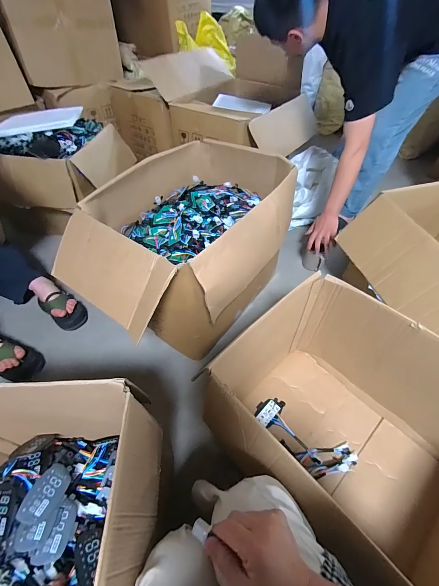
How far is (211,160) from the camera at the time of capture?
1.12 m

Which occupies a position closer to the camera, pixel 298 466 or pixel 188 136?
pixel 298 466

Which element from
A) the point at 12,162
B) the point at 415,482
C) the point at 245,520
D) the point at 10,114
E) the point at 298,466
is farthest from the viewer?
the point at 10,114

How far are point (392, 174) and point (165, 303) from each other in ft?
6.23

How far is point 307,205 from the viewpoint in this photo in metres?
1.42

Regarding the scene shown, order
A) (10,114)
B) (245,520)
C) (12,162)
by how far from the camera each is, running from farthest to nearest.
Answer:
1. (10,114)
2. (12,162)
3. (245,520)

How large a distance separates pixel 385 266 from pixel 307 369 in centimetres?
42.1

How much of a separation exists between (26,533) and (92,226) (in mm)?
672

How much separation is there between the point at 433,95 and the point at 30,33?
1.73 m

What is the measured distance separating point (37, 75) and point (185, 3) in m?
1.04

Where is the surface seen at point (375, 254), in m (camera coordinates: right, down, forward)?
(0.497, -0.123, 0.879)

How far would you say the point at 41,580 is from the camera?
50.3 cm

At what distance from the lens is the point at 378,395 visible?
881 millimetres

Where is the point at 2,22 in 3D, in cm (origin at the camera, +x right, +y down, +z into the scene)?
(-100.4, -124.6, 127.6)

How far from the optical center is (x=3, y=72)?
1376mm

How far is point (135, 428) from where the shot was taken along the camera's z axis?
0.44 m

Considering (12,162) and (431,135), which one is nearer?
(12,162)

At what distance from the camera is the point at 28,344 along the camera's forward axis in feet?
3.43

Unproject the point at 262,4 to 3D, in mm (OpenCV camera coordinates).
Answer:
(139, -935, 898)

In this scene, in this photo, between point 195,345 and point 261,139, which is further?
point 261,139

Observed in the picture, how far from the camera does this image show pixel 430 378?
0.70 meters

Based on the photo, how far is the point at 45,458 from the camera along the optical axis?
0.63m

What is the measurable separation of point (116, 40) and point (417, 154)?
75.11 inches
